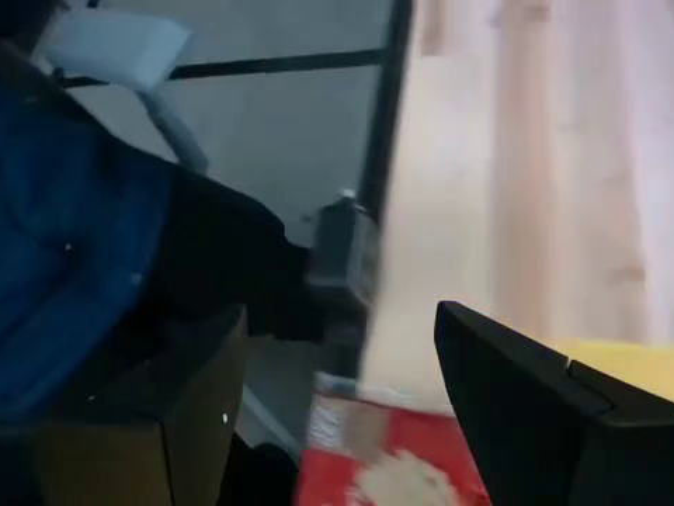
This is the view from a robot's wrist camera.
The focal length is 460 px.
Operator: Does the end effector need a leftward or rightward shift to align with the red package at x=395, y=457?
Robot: Right
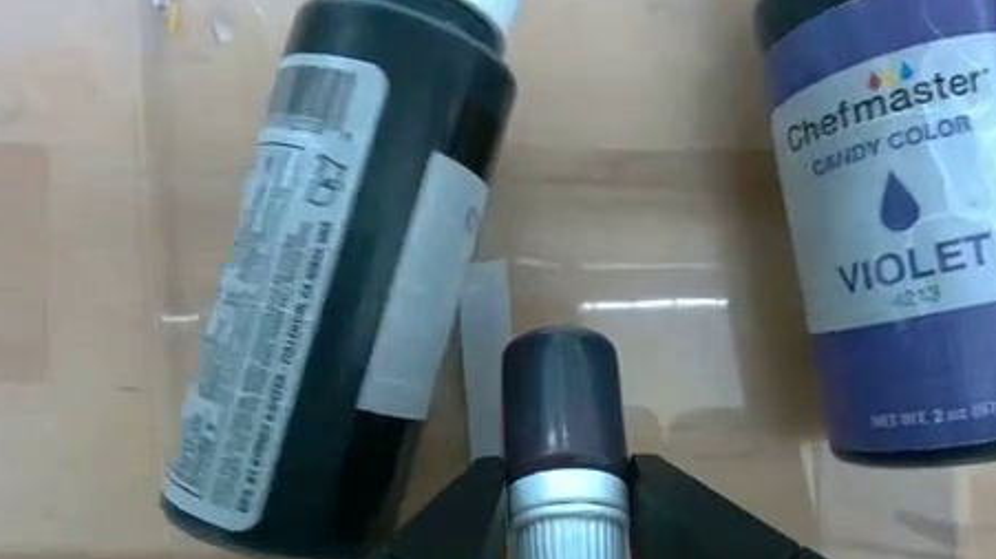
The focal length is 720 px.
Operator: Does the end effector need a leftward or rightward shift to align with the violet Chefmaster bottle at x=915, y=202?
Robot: Right
